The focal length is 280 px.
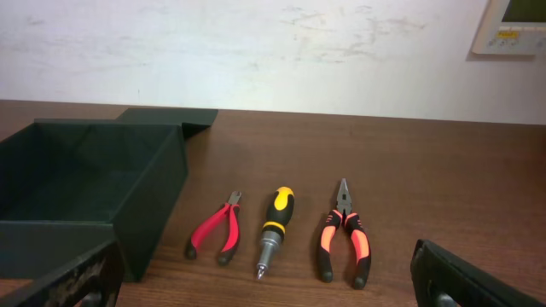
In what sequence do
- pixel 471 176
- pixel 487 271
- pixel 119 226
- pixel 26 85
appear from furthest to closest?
1. pixel 26 85
2. pixel 471 176
3. pixel 487 271
4. pixel 119 226

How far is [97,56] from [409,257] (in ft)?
2.248

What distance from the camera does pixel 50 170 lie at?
1.292 ft

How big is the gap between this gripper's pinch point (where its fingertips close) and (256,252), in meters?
0.213

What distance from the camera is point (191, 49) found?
55.9 centimetres

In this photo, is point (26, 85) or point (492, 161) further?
point (26, 85)

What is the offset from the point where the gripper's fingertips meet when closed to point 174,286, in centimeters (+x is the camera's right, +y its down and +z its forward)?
(-9.0, 9.2, 16.5)

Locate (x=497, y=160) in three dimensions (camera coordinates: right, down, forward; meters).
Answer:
(0.381, 0.014, 0.459)

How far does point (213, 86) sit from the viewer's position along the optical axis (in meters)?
0.600

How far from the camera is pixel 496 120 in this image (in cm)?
58.9

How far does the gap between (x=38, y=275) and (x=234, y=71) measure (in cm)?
45.2

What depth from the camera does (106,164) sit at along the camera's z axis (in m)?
0.400

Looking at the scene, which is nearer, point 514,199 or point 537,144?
point 514,199

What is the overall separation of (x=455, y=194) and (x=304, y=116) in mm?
317

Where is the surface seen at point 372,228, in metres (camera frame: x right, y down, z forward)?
(0.121, 0.090, 0.327)

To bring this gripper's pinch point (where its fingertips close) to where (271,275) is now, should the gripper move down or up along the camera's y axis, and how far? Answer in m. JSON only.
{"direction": "down", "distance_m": 0.086}

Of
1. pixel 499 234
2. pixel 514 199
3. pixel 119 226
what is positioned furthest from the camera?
pixel 514 199

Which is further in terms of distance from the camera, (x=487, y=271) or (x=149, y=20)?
(x=149, y=20)

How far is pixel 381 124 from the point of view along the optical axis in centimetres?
57.5

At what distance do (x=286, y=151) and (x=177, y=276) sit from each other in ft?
0.881

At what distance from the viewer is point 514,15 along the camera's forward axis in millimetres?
475

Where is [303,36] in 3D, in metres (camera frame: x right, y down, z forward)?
(0.063, -0.224, 0.532)

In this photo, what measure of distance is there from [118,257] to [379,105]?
597 millimetres

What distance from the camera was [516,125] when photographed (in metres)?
0.582

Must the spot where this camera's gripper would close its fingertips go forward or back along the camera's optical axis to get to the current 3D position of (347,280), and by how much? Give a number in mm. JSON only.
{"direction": "forward", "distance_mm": 173}

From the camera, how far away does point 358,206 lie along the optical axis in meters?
0.359

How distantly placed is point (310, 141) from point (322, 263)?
0.269m
